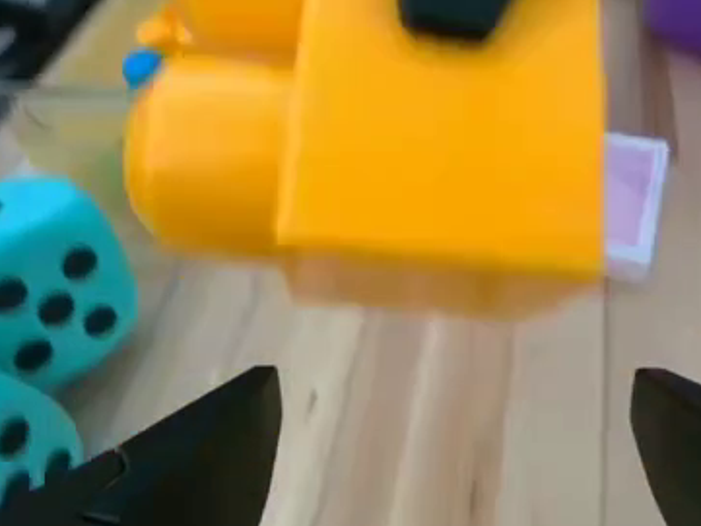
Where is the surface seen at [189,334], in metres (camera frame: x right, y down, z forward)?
(-0.087, 0.039, 0.349)

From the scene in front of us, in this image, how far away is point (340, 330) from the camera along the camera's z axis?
332 millimetres

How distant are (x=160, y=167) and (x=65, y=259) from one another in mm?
237

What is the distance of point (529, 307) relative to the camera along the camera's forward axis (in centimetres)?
8.2

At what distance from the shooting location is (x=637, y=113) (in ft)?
1.30

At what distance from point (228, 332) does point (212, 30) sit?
26.9 centimetres

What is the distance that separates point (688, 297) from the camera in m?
0.31

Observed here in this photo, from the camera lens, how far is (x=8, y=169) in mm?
469

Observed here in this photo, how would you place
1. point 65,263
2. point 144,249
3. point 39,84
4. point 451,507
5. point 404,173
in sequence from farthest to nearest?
1. point 39,84
2. point 144,249
3. point 65,263
4. point 451,507
5. point 404,173

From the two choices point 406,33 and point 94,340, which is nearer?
point 406,33

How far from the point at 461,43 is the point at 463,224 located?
23 mm

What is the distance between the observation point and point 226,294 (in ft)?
1.19

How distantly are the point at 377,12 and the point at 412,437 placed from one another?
0.787 ft

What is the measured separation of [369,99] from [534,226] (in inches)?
0.95

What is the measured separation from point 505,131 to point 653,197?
29.6cm

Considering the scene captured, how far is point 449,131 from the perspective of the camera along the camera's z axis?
0.07 metres

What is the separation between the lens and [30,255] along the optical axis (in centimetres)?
28.1

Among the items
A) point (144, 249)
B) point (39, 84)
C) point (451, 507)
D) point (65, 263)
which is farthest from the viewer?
point (39, 84)

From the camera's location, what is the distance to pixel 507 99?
0.07 metres

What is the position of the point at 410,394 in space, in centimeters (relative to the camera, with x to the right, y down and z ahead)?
(3.0, 6.4, 30.2)

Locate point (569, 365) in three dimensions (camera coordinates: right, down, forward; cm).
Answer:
(10.7, 5.0, 29.6)

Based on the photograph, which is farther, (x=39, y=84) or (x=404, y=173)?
(x=39, y=84)

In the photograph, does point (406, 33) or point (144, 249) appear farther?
point (144, 249)
